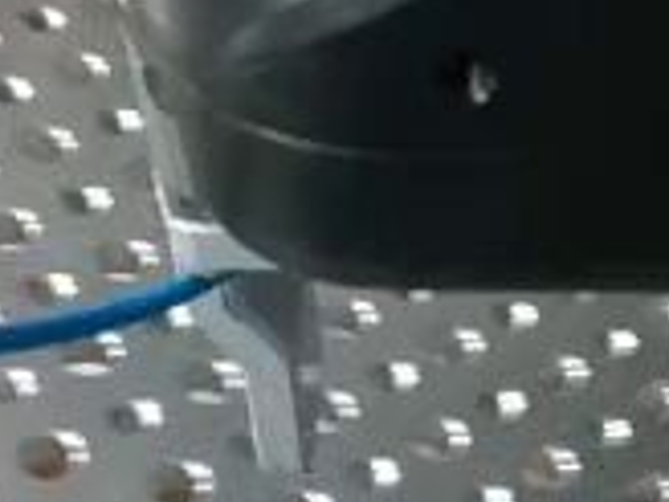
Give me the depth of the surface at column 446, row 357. 22.0 cm
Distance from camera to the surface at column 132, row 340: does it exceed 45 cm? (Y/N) N
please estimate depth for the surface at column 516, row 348 22.3 cm
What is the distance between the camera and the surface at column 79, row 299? 21.2 cm
